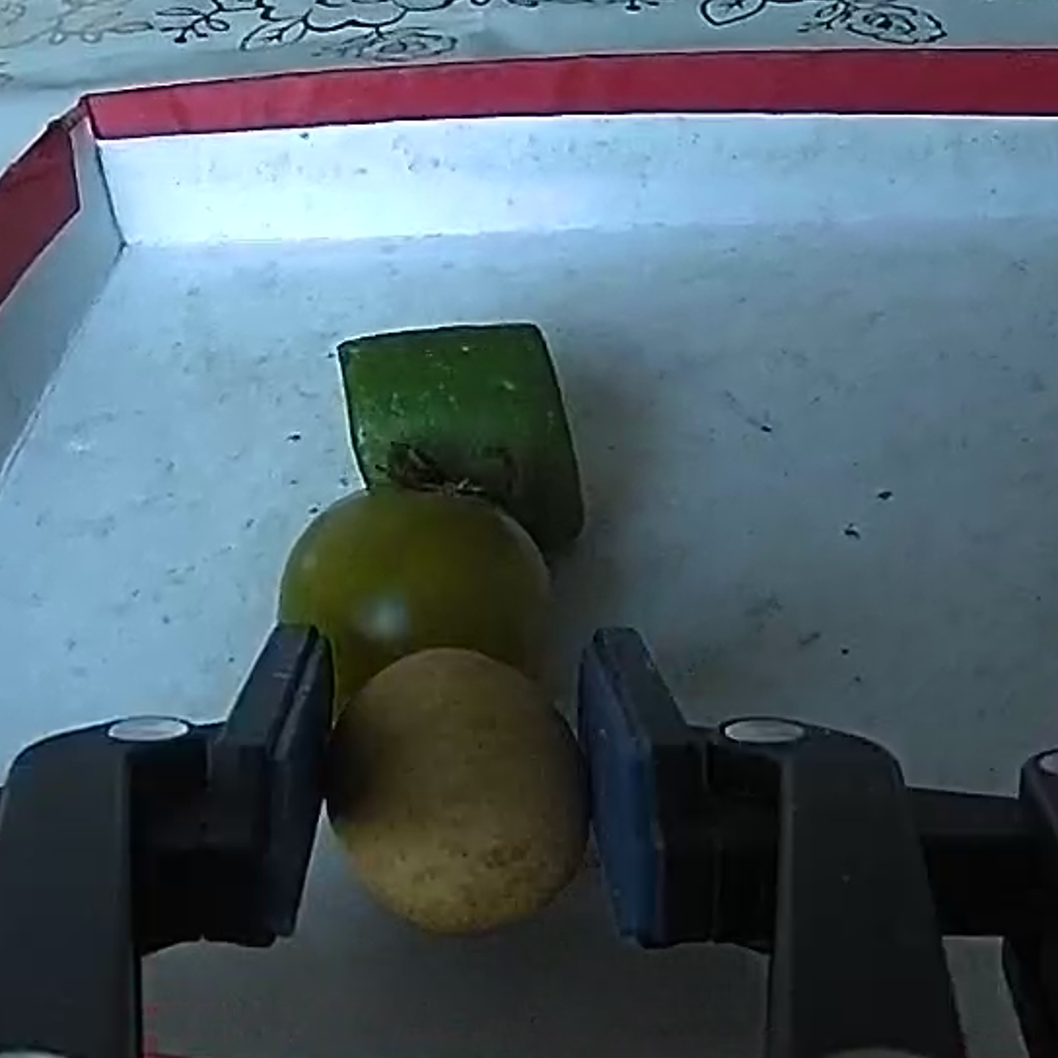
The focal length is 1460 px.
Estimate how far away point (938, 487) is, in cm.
21.0
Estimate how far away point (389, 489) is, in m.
0.18
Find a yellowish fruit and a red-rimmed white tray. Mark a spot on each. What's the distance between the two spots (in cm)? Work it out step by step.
Yellowish fruit: at (452, 769), depth ≈ 13.2 cm
Red-rimmed white tray: at (938, 391), depth ≈ 22.8 cm
Gap across the image ≈ 8.5 cm
Depth gap = 22.8 − 13.2 = 9.6 cm
Distance = √(gap across the image² + depth gap²) = √(8.5² + 9.6²) = 12.8 cm
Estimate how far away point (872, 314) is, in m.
0.25
